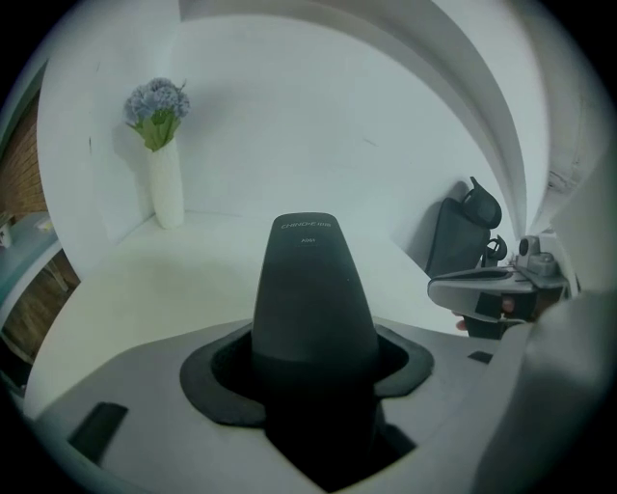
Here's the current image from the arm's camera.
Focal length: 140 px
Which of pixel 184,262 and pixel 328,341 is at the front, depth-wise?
pixel 328,341

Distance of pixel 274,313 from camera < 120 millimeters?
yep

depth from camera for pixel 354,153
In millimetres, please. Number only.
347

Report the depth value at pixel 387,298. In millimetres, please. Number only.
261

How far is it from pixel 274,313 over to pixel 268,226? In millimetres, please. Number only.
326

